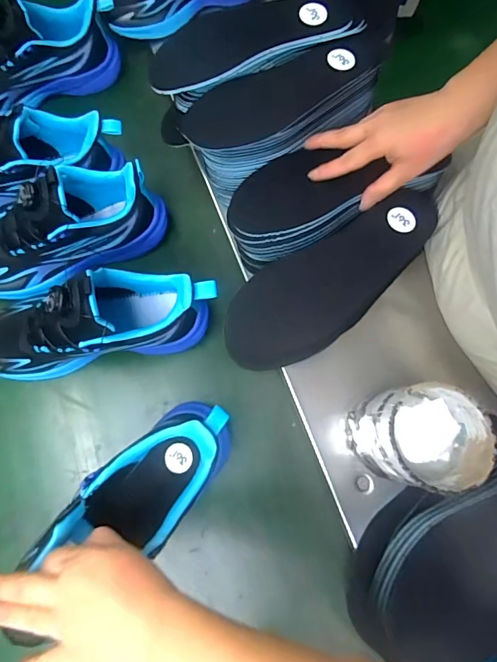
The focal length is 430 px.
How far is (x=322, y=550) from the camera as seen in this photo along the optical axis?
0.488m

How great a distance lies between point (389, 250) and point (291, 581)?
1.127 feet

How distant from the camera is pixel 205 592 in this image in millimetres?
469

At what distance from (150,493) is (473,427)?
11.82 inches

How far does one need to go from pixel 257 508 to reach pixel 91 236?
0.344 metres

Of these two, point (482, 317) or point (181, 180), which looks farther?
point (181, 180)

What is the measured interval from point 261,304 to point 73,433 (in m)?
0.257

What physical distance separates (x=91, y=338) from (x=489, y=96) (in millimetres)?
399

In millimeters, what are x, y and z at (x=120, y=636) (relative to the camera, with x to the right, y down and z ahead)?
(-78, 175, 282)

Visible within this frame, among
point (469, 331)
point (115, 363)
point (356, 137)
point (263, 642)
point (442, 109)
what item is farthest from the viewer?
point (115, 363)

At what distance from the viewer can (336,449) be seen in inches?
23.43

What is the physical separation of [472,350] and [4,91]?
0.634m

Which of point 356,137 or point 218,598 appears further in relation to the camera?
point 218,598

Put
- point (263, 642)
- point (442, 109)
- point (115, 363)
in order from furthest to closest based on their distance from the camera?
point (115, 363)
point (442, 109)
point (263, 642)

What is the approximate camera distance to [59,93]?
0.550 metres

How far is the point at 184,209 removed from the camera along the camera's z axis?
0.543 meters

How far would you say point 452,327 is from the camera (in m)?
0.467

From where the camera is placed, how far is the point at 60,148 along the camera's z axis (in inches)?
19.95

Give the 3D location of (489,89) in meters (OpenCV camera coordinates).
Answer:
(0.194, -0.198, 0.334)

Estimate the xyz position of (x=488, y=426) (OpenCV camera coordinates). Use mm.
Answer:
(189, 71, 375)

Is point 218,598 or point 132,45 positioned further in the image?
point 132,45

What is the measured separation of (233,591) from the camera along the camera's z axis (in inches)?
18.61

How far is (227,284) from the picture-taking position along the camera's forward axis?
527mm
